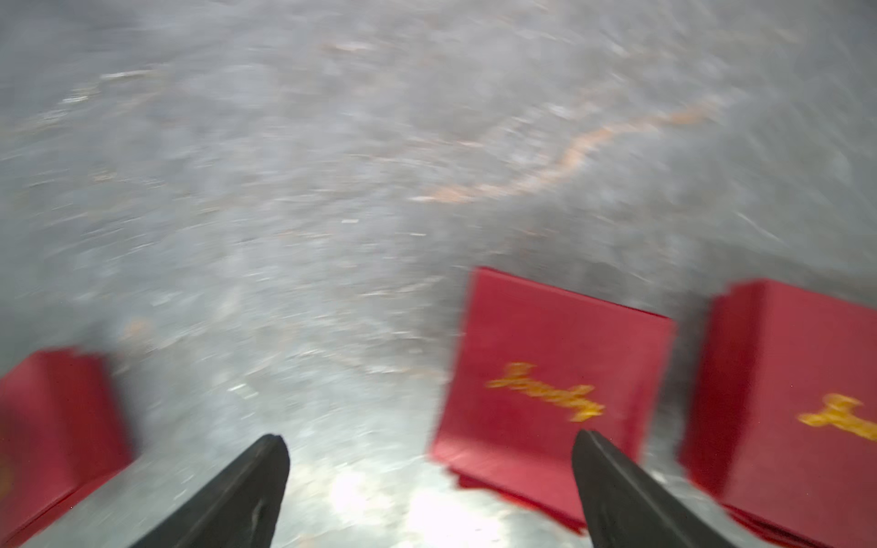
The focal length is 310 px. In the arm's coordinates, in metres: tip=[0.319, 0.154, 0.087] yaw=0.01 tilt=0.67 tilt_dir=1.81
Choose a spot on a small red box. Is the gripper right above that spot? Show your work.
Small red box: pixel (562, 358)
Where the gripper would land: (448, 413)
Error right in the picture ≈ 0.049 m
Error up in the picture ≈ 0.024 m
Picture right, in the arm's axes = (cos(yaw), sin(yaw)) = (cos(0.01), sin(0.01)) = (1.000, 0.010)
Picture up, in the arm's axes = (-sin(yaw), cos(yaw)) = (-0.010, 1.000)
Move = error right * picture right + error up * picture up = 0.049 * (1.000, 0.010) + 0.024 * (-0.010, 1.000) = (0.049, 0.024) m
Goal = tip + move = (0.319, 0.154) + (0.049, 0.024) = (0.368, 0.178) m
Length of the move = sqrt(0.049^2 + 0.024^2) = 0.055 m
Lined up (within 0.02 m)? 0.055 >= 0.02, so no
